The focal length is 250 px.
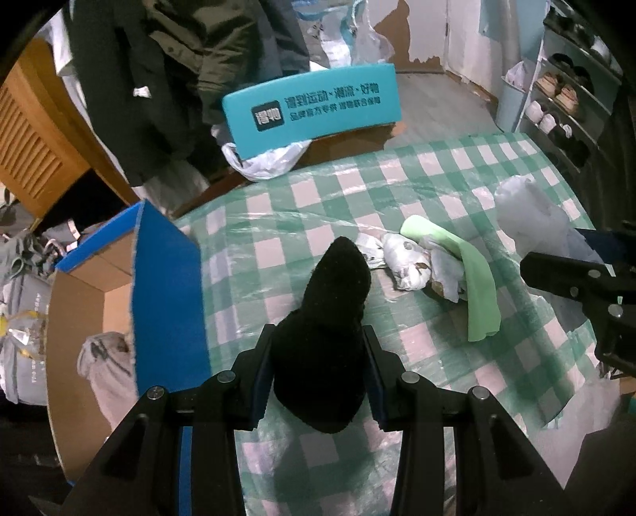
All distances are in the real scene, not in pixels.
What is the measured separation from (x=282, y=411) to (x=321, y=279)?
0.176 meters

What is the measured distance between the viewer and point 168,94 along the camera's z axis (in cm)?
32.0

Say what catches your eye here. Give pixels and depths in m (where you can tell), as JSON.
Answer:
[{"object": "open blue cardboard box", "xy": [167, 286], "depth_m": 0.191}, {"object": "teal printed carton", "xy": [313, 103], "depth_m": 0.373}, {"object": "grey cloth", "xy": [105, 357]}, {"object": "black fuzzy sock", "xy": [329, 317], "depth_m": 0.076}, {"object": "light-green folded cloth", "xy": [477, 286], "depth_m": 0.202}]

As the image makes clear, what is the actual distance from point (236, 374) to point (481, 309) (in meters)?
0.231

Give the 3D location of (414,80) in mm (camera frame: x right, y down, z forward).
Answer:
(615, -1181, 1106)

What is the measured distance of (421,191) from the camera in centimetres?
28.2

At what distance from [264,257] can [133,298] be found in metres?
0.148

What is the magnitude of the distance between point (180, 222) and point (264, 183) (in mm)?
132

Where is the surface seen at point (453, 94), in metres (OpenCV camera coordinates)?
(0.817, -1.035, 1.009)

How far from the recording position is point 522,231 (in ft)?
0.304

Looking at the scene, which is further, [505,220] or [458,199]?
[458,199]

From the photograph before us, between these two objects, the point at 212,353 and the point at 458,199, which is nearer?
the point at 212,353

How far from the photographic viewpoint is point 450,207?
0.892 feet

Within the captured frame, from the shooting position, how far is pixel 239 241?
0.270m

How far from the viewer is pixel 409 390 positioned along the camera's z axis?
0.069m

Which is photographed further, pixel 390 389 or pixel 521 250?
pixel 521 250

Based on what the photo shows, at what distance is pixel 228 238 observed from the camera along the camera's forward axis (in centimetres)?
27.1

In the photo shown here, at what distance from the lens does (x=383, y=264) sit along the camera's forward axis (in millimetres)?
236
